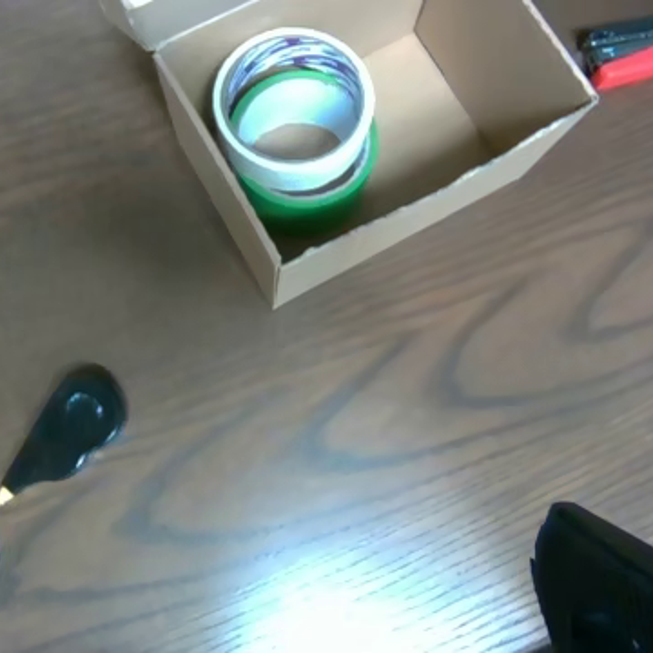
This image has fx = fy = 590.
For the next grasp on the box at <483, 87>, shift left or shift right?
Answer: Right.
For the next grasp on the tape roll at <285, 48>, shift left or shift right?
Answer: Right.
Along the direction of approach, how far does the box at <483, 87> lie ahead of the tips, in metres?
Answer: About 0.336 metres.
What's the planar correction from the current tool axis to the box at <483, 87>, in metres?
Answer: Right: 0.144 metres, then up: 0.045 metres.
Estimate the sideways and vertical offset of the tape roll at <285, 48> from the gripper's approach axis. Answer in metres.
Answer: Right: 0.015 metres, then up: 0.068 metres.
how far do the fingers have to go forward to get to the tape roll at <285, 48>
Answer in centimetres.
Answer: About 30.0 centimetres.
